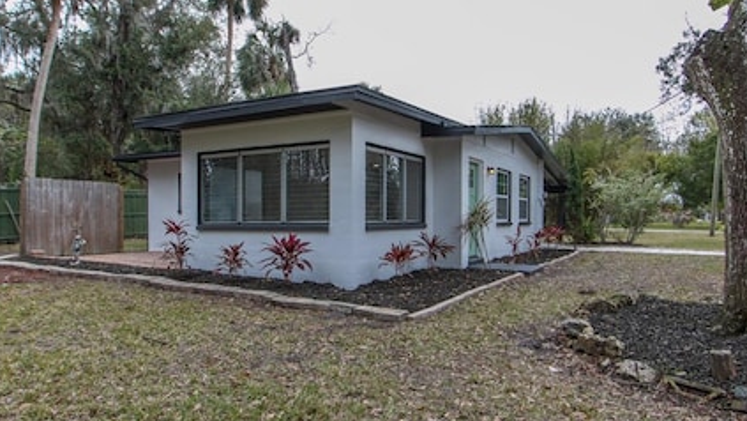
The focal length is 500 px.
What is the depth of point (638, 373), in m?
3.79
